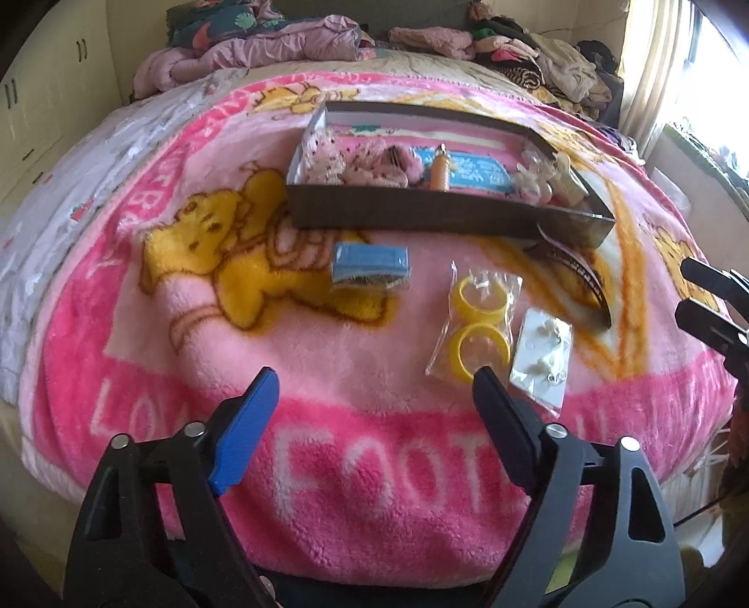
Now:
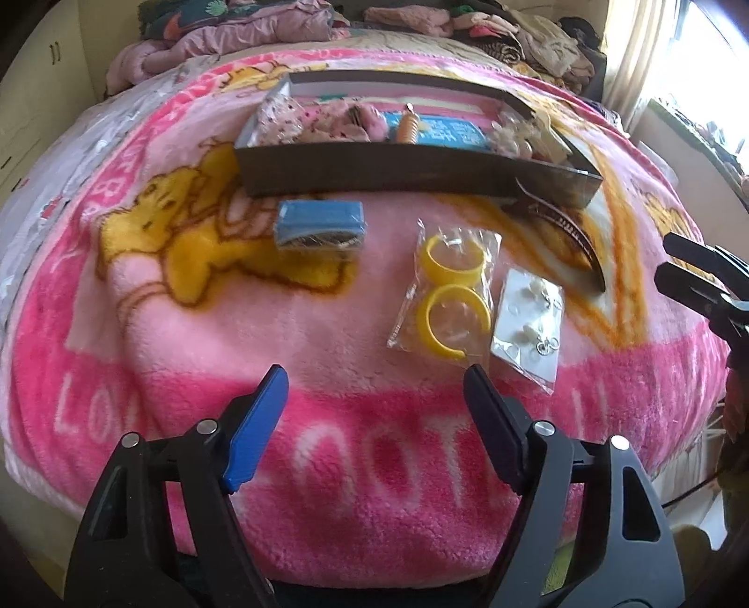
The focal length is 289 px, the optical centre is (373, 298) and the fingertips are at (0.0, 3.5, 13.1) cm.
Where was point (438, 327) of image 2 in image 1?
[467, 358]
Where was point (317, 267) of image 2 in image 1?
[363, 301]
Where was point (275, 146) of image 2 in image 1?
[325, 185]
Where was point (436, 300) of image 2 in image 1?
[466, 336]
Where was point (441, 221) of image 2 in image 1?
[470, 263]
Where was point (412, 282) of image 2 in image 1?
[446, 320]
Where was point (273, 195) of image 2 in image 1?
[318, 228]
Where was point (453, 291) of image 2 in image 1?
[480, 328]
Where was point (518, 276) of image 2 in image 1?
[535, 315]
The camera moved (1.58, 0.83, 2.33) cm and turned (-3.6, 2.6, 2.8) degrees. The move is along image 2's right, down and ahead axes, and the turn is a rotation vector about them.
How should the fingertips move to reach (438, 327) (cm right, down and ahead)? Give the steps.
In image 1: (467, 358)
Lens distortion: too large to triangulate
Depth ~ 13.3 cm
Right of the camera = (x - centre x) * depth / focal length = (438 - 373) * 13.3 / 289 = 3.0 cm
Down from the camera = (y - centre y) * depth / focal length = (327 - 298) * 13.3 / 289 = 1.3 cm
Offset = (right, down, depth) - fingertips = (3.0, 1.3, 13.3) - (0.0, 3.5, 13.1) = (3.0, -2.2, 0.2) cm
If I closed now, would that point be between the fingertips? no
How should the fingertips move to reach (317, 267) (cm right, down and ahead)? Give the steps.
In image 1: (363, 301)
Lens distortion: small
Without the rotation = (363, 301) rotated by (3.6, -2.6, -2.8) degrees = (350, 284)
Parallax in x = 350 - 317 = 33 px
Pixels from centre = 350 - 373 = -23 px
Depth = (focal length * move right - pixels from centre * move ahead) / parallax = (289 * 1.58 - (-23) * 2.33) / 33 = (456.62 - (-53.59)) / 33 = 510.21 / 33 = 15.5 cm
Right of the camera = (x - centre x) * depth / focal length = (317 - 373) * 15.5 / 289 = -3.0 cm
Down from the camera = (y - centre y) * depth / focal length = (267 - 298) * 15.5 / 289 = -1.7 cm
Offset = (right, down, depth) - fingertips = (-3.0, -1.7, 15.5) - (0.0, 3.5, 13.1) = (-3.0, -5.2, 2.4) cm
If I closed now, would that point be between the fingertips? no
